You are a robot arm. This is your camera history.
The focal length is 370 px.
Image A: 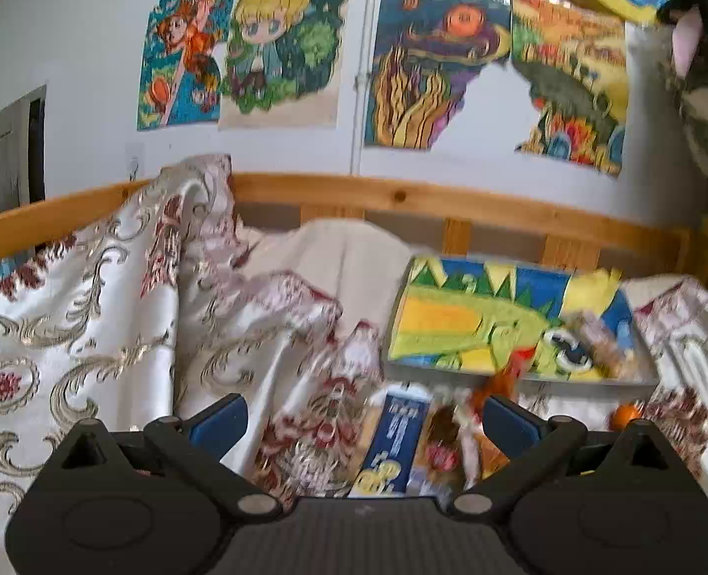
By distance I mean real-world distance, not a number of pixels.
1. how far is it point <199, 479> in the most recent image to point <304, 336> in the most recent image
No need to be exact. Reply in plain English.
The distance is about 14 inches.
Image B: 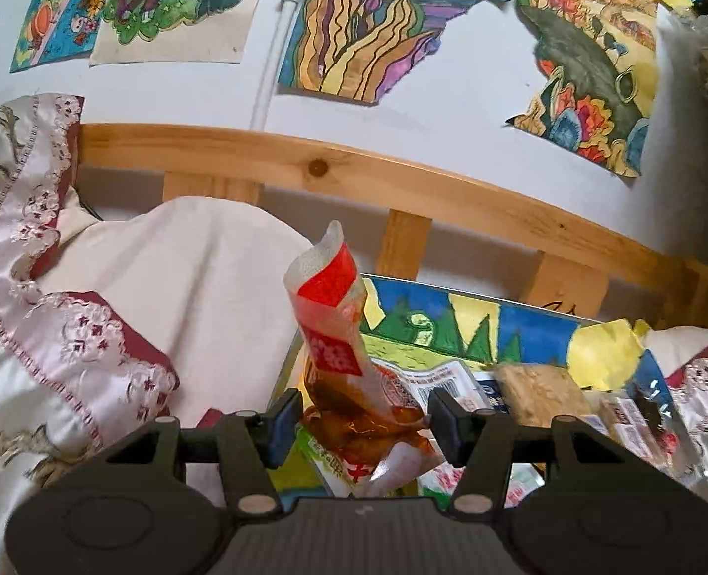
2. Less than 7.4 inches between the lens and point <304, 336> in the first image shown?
no
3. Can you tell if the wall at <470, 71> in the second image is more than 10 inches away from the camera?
yes
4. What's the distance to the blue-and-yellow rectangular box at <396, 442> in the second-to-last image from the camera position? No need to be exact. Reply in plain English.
Its depth is about 11 inches.
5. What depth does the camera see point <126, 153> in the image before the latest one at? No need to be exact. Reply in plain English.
Close to 30 inches.
